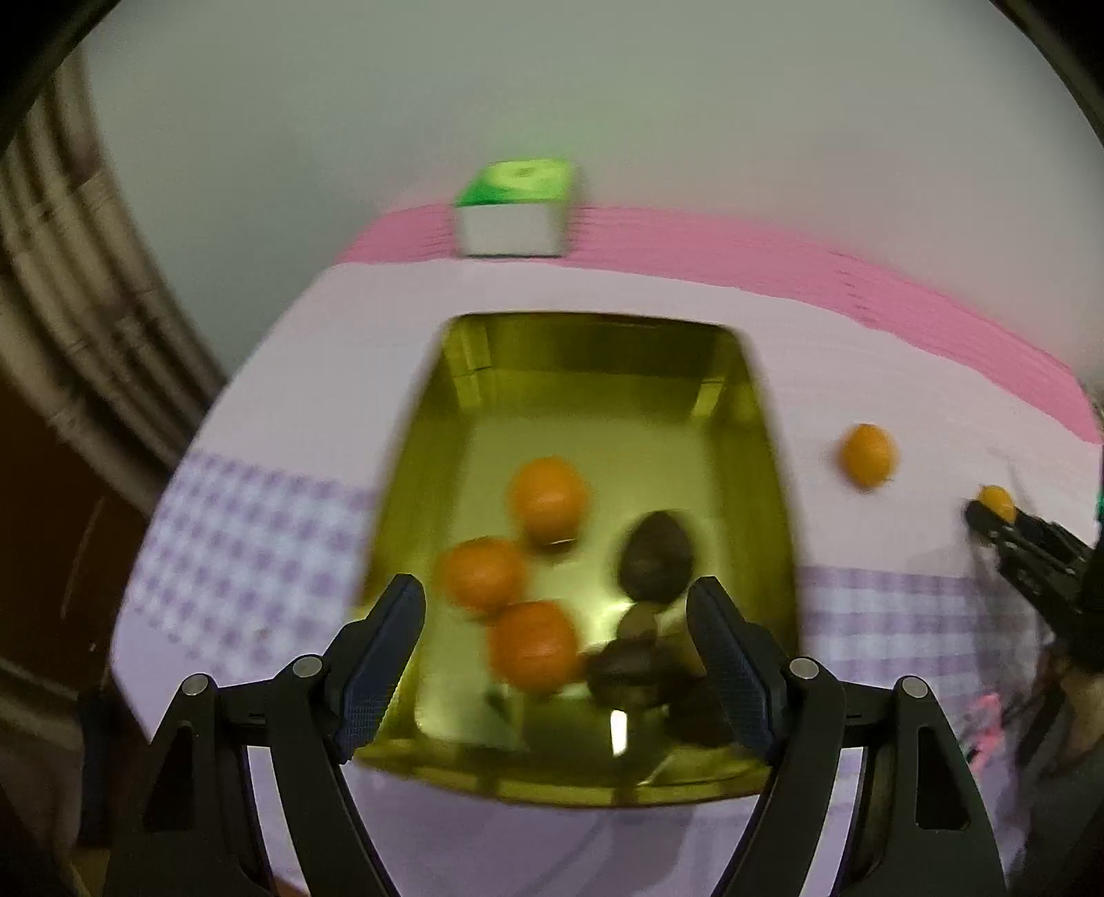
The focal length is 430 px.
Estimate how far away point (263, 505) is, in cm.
22.2
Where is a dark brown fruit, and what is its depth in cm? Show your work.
Location: (657, 555)
Edges: (649, 601), (667, 511)
Apparent size = sqrt((667 - 649)^2 + (601 - 511)^2) = 92 px
Actual size: about 4.0 cm
Depth = focal length * actual size / apparent size = 430 * 4.0 / 92 = 18.7 cm
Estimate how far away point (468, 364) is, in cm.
25.6
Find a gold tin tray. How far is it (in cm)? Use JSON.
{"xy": [649, 406], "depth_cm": 25.2}
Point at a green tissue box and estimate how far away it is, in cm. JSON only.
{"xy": [515, 210], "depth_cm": 31.5}
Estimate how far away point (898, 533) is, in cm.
19.8
